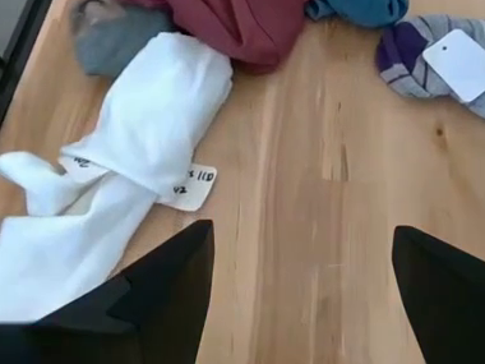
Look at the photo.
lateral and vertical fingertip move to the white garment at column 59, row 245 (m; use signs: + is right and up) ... -0.13, -0.07
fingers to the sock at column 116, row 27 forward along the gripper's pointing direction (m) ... 0.20
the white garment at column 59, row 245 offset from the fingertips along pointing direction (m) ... 0.11
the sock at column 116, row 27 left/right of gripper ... left
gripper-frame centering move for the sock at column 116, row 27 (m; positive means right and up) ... -0.11, 0.05
